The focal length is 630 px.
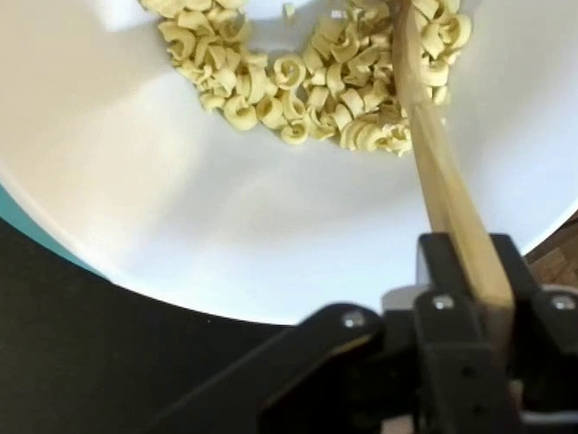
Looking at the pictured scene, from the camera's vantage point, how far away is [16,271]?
0.449 meters

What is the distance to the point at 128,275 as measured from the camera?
0.268 m

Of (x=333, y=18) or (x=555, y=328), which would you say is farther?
(x=333, y=18)

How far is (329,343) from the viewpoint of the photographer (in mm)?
113

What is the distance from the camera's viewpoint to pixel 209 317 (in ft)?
1.559

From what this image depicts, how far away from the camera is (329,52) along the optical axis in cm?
35.2

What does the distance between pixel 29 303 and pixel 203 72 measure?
0.738ft

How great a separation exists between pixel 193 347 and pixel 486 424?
0.416m

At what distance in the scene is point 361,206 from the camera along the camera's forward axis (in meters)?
0.334

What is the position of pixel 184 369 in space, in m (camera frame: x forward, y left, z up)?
(0.490, 0.078, -0.116)

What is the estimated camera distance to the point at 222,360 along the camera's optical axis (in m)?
0.489

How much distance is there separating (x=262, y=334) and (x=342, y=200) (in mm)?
184

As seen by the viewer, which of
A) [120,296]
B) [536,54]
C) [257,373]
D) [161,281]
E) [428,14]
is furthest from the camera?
[120,296]

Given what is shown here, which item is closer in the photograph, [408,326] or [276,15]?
[408,326]

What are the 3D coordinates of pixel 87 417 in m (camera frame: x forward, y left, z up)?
(0.499, 0.151, -0.152)

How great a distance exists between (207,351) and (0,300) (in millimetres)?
145

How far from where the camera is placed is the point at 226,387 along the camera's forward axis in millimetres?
103

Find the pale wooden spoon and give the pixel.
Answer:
(435, 151)
